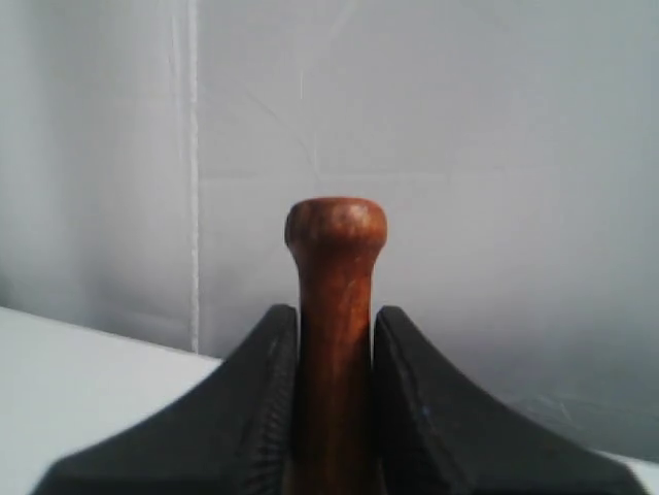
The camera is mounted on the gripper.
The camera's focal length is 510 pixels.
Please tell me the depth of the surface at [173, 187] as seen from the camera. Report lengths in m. 0.506
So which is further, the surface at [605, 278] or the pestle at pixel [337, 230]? surface at [605, 278]
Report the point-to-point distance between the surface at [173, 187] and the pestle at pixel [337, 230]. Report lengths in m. 0.429
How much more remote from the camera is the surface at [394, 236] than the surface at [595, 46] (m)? 0.093
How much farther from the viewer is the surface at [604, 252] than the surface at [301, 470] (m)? 0.284
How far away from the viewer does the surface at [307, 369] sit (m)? 0.110
